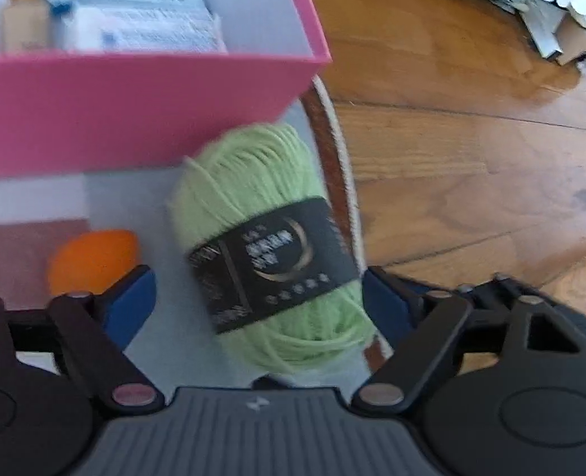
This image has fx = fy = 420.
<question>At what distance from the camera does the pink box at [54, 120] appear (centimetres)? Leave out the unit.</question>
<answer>15.2</answer>
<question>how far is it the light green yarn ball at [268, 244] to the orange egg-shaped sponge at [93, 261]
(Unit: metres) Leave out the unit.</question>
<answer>0.080</answer>
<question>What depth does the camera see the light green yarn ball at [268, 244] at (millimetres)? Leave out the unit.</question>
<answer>181</answer>
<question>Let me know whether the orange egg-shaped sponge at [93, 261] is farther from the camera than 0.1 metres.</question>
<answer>yes</answer>
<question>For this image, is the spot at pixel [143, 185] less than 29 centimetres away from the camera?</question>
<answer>yes</answer>
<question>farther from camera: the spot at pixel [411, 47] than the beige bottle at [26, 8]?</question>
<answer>yes</answer>
